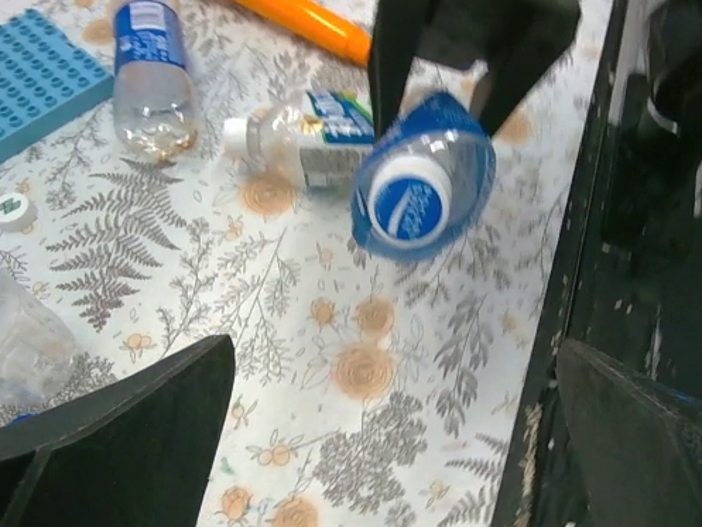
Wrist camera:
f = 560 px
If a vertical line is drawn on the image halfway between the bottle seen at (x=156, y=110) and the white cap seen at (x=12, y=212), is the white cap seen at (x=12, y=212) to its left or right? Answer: Left
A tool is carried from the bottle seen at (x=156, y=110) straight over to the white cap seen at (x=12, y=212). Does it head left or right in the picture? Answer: Left
